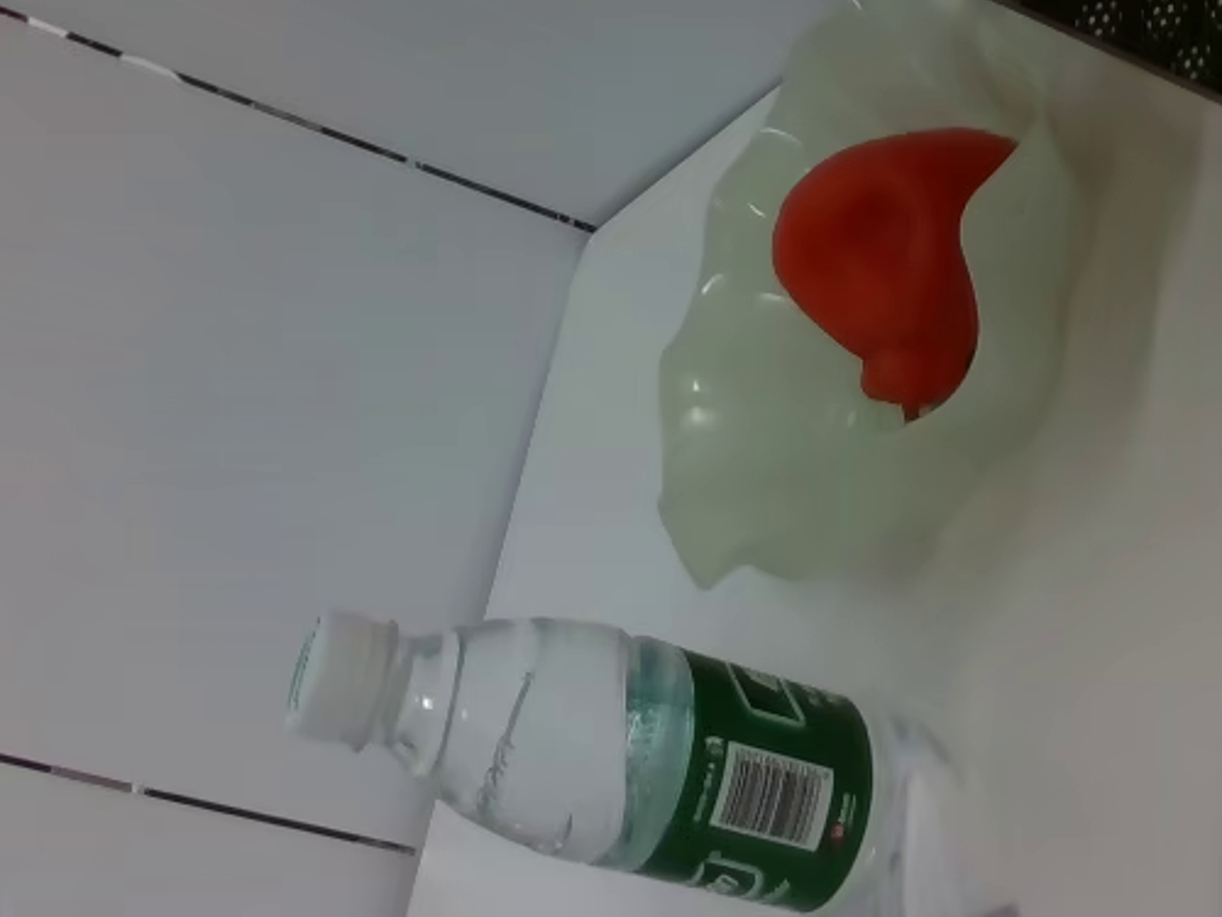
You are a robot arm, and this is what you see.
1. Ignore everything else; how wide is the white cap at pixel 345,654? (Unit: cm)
2.1 cm
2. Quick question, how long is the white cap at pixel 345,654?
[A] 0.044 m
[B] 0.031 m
B
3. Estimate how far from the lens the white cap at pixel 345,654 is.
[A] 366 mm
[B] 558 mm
A
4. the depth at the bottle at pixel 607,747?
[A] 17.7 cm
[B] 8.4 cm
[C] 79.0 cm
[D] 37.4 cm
D
